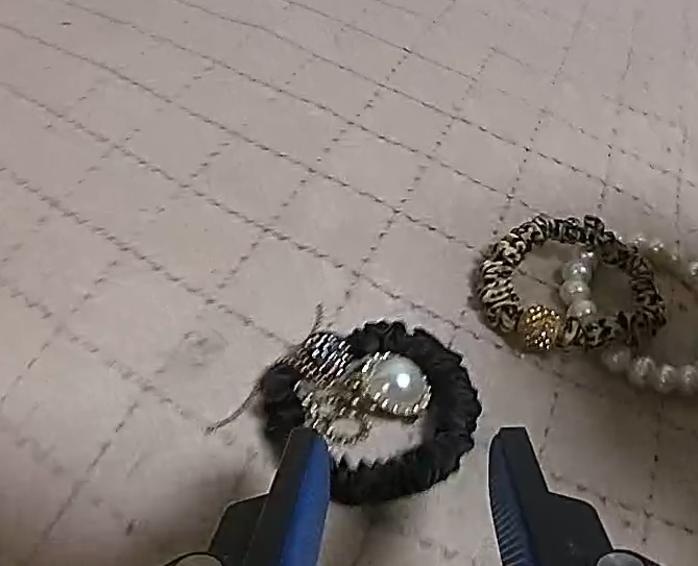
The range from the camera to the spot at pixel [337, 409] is 6.6 in.
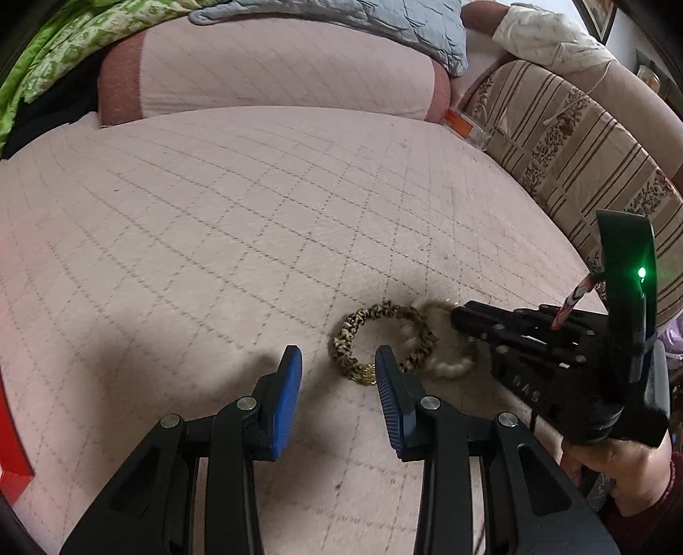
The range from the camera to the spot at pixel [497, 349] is 5.1 in.
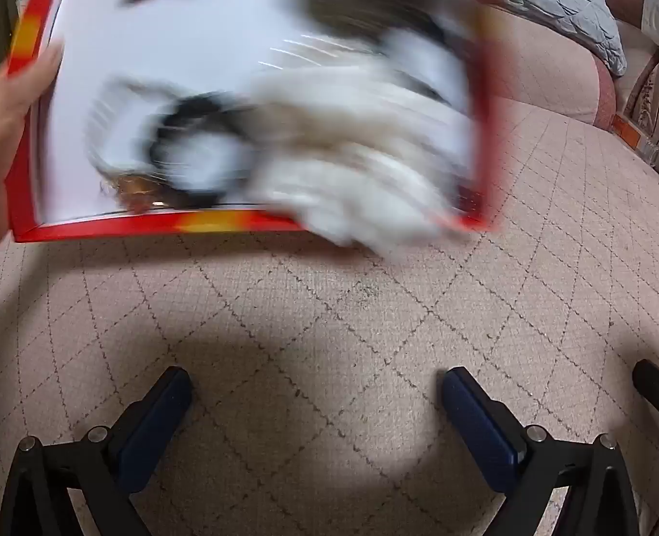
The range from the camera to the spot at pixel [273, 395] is 4.0 in.
